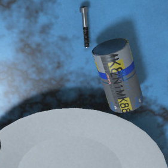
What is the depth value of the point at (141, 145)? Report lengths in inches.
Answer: It's about 11.6 inches away.
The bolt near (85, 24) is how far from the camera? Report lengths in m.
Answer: Roughly 0.239 meters.
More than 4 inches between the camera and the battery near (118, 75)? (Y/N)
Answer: Y.
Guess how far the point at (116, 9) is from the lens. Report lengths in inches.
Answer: Close to 9.5 inches.
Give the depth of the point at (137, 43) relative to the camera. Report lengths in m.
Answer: The point at (137, 43) sits about 0.258 meters away.
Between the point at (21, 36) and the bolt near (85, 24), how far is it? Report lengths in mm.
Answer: My estimate is 59 millimeters.
